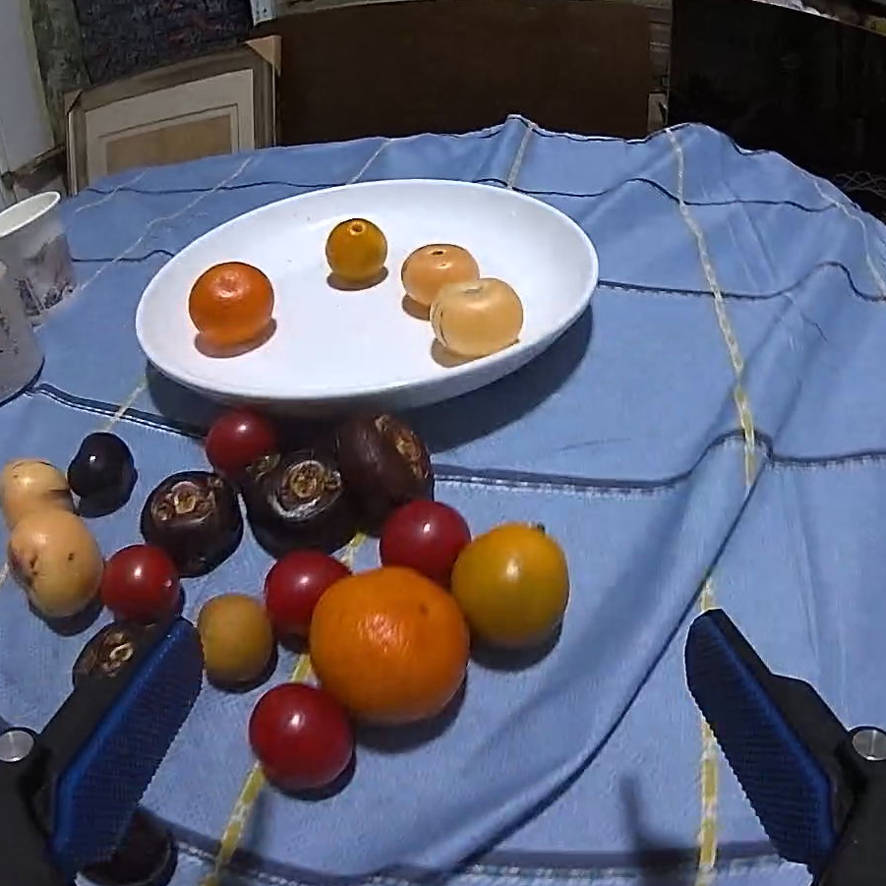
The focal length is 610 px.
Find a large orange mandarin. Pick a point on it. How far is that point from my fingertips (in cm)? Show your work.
Where the fingertips would meet: at (451, 615), depth ≈ 12.9 cm
Large orange mandarin: at (390, 636), depth ≈ 15.4 cm
Forward = object depth - fingertip depth = 15.4 - 12.9 = 2.5 cm
Right of the fingertips ≈ -1.6 cm
Down from the fingertips ≈ 1.3 cm
Straight-line distance = √(forward² + right² + down²) = √(2.5² + (-1.6)² + 1.3²) = 3.2 cm
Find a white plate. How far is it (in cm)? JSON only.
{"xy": [341, 348], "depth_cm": 30.6}
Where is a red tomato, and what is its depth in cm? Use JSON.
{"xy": [303, 742], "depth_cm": 14.6}
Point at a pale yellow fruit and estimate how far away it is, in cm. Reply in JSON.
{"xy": [51, 552], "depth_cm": 18.7}
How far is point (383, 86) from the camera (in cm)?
116.8
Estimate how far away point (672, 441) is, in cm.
25.3
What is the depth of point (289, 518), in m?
0.211
